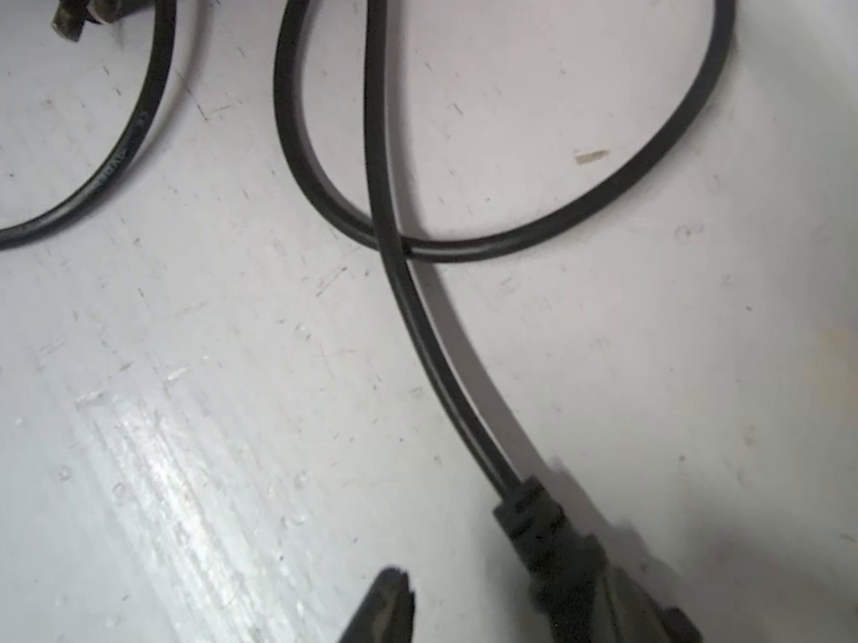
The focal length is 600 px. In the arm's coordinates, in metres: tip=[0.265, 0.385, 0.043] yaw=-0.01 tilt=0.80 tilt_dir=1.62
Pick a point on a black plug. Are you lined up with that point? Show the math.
Black plug: at (546, 549)
Going straight down, the gripper lands at: (514, 572)
Gap right in the image: about 0.006 m
Gap up in the image: about 0.006 m
Image right, in the arm's axes = (cos(yaw), sin(yaw)) = (cos(-0.01), sin(-0.01)) = (1.000, -0.010)
Image up, in the arm's axes = (-sin(yaw), cos(yaw)) = (0.010, 1.000)
Move = gap right * image right + gap up * image up = 0.006 * (1.000, -0.010) + 0.006 * (0.010, 1.000) = (0.006, 0.006) m
New position = tip + move = (0.265, 0.385) + (0.006, 0.006) = (0.271, 0.391) m
Length of the move = sqrt(0.006^2 + 0.006^2) = 0.008 m
Lined up (within 0.02 m)? 0.008 < 0.02, so yes
